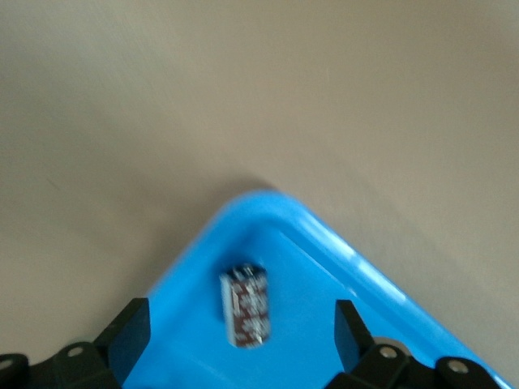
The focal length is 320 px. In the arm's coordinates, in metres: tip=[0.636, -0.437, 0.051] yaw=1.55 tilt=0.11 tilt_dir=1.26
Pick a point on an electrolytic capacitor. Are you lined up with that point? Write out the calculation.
Electrolytic capacitor: pixel (246, 305)
Spot straight below the gripper: (240, 296)
Error right in the image ≈ 0.003 m
Error up in the image ≈ -0.007 m
Image right, in the arm's axes = (cos(yaw), sin(yaw)) = (cos(1.55), sin(1.55)) = (0.021, 1.000)
Image up, in the arm's axes = (-sin(yaw), cos(yaw)) = (-1.000, 0.021)
Move = error right * image right + error up * image up = 0.003 * (0.021, 1.000) + (-0.007) * (-1.000, 0.021) = (0.007, 0.003) m
Target = tip + move = (0.636, -0.437) + (0.007, 0.003) = (0.643, -0.434) m
Length of the move = sqrt(0.007^2 + 0.003^2) = 0.008 m
Lined up (within 0.02 m)? 0.008 < 0.02, so yes
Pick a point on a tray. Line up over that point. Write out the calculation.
Tray: pixel (325, 242)
Spot straight below the gripper: (240, 296)
Error right in the image ≈ 0.051 m
Error up in the image ≈ 0.031 m
Image right, in the arm's axes = (cos(yaw), sin(yaw)) = (cos(1.55), sin(1.55)) = (0.021, 1.000)
Image up, in the arm's axes = (-sin(yaw), cos(yaw)) = (-1.000, 0.021)
Move = error right * image right + error up * image up = 0.051 * (0.021, 1.000) + 0.031 * (-1.000, 0.021) = (-0.030, 0.052) m
Target = tip + move = (0.636, -0.437) + (-0.030, 0.052) = (0.606, -0.385) m
Length of the move = sqrt((-0.030)^2 + 0.052^2) = 0.060 m
Lined up to begin with (within 0.02 m)? 0.060 >= 0.02, so no
